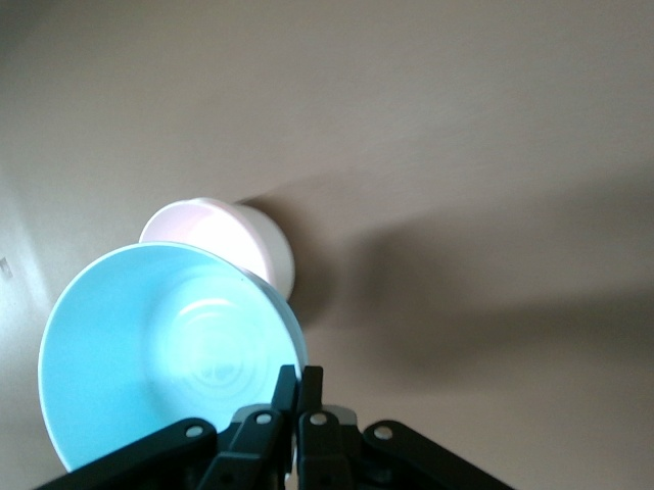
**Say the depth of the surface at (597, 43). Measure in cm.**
approximately 20.1 centimeters

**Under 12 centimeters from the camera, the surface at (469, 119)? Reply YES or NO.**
NO

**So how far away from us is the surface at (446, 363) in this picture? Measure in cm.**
approximately 27.3 centimeters

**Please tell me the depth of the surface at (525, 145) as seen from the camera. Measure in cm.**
approximately 22.5 centimeters

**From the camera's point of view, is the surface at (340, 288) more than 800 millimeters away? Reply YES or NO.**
NO

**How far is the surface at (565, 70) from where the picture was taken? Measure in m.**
approximately 0.209 meters

